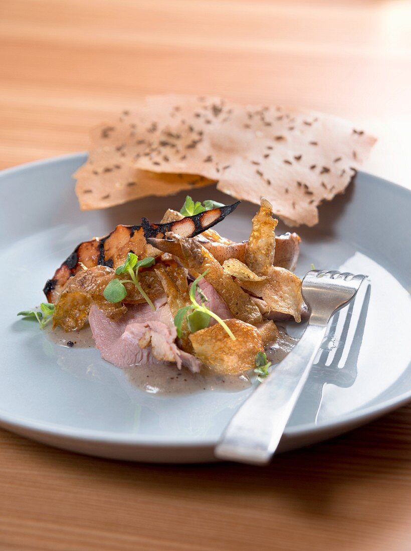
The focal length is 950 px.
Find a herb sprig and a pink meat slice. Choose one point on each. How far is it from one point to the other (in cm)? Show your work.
Herb sprig: pixel (198, 312), depth ≈ 50.3 cm
Pink meat slice: pixel (140, 337), depth ≈ 50.8 cm
Difference across the image ≈ 3.4 cm
Depth difference = 50.8 − 50.3 = 0.5 cm
Distance = √(difference across the image² + depth difference²) = √(3.4² + 0.5²) = 3.4 cm
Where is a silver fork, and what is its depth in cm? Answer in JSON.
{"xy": [287, 374], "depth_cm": 45.6}
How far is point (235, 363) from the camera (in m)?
0.495
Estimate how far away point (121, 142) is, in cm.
73.5
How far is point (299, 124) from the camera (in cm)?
73.1
